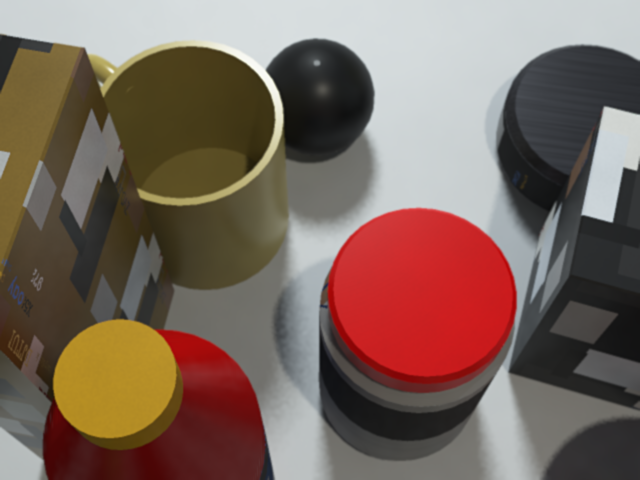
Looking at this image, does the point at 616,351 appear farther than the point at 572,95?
No

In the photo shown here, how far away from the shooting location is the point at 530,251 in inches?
17.96

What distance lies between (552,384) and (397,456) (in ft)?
0.268

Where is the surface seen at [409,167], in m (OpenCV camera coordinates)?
(0.045, -0.037, 0.476)

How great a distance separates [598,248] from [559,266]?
2.8 centimetres

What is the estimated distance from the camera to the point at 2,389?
0.295 metres

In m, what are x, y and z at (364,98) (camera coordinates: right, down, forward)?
(0.021, -0.067, 0.442)

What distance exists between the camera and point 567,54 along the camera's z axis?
0.463 meters

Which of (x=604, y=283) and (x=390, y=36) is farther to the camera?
(x=390, y=36)

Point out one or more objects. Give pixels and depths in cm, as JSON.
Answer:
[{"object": "ball", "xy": [322, 95], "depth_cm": 43.1}, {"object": "jar", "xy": [412, 331], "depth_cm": 31.5}]

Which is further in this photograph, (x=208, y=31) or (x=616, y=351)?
(x=208, y=31)

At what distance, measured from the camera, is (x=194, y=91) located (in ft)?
1.407

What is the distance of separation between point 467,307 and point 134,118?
7.35 inches

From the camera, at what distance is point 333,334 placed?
13.07 inches

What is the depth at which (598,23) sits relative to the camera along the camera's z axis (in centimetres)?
51.4

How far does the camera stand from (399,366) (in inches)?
12.20

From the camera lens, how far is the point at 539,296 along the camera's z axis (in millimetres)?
392

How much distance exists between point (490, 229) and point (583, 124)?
0.066 m
